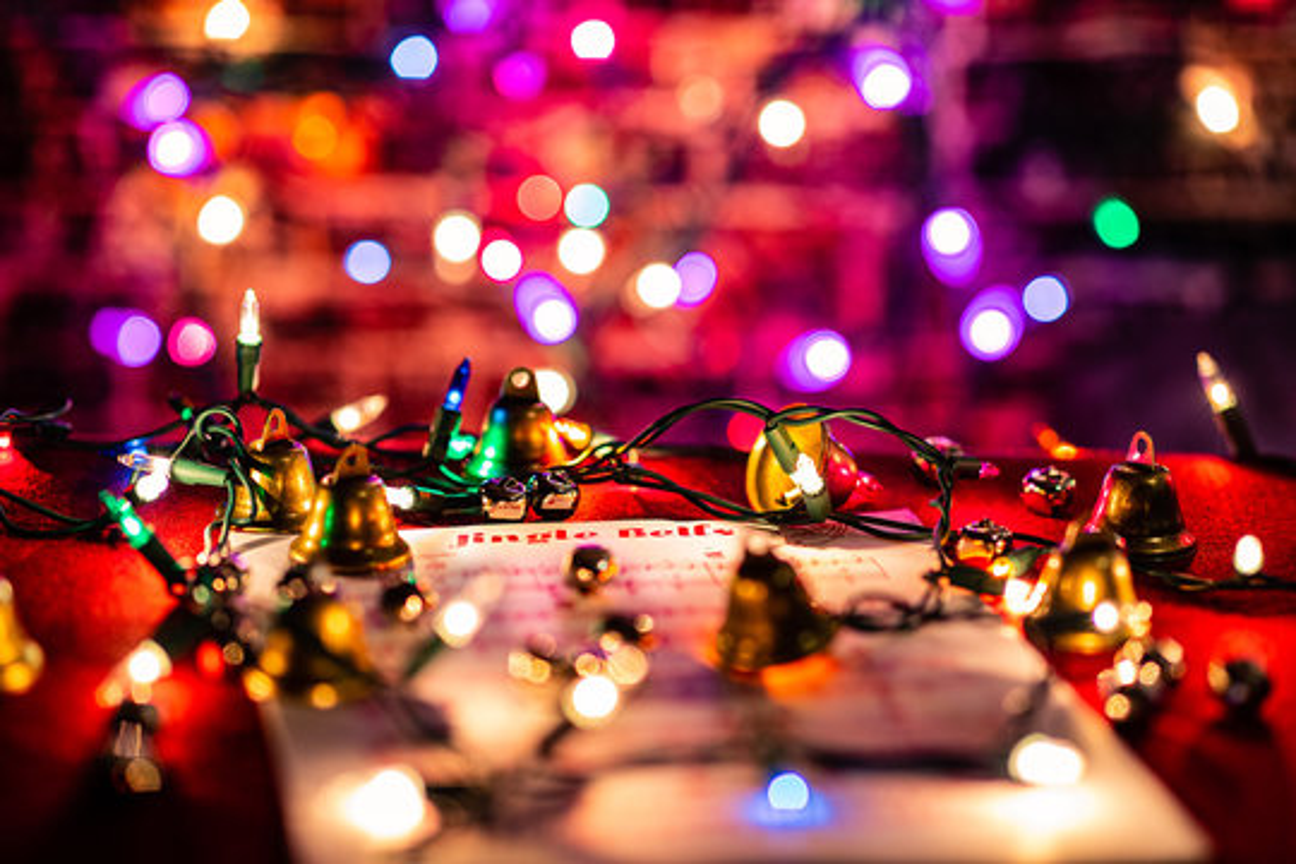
the gold bell near (1143, 510) width (real) = 0.027 m
depth of the gold bell near (1143, 510) = 0.553 m
